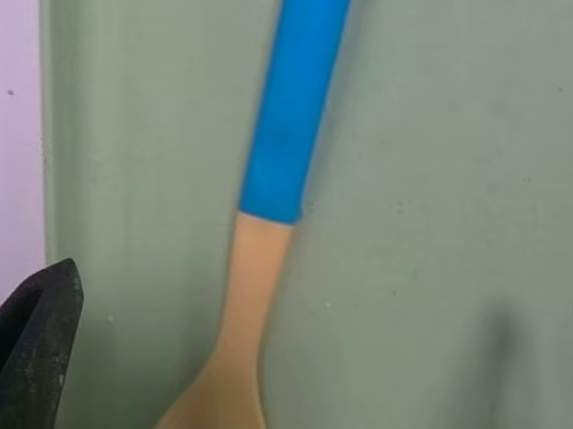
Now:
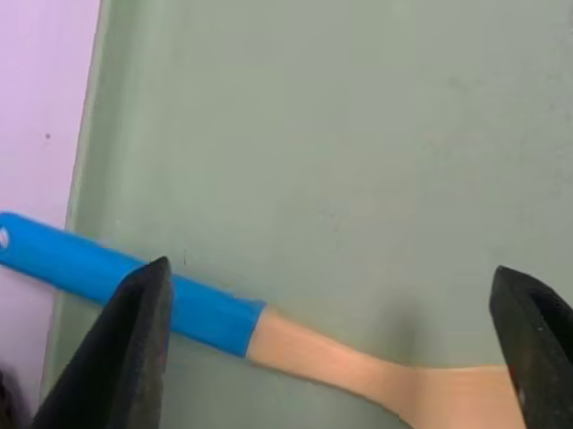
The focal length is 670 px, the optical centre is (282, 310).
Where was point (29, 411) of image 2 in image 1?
hidden
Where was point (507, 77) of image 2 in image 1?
out of view
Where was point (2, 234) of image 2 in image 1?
moved
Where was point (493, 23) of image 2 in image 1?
out of view
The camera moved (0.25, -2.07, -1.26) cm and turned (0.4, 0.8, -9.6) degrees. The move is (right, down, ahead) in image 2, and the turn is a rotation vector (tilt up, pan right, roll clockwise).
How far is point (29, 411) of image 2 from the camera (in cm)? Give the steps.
Same point in image 1: hidden, so can't triangulate
Depth ≈ 20.7 cm
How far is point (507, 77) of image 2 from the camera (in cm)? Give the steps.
Same point in image 1: out of view, so can't triangulate
Depth ≈ 16.0 cm
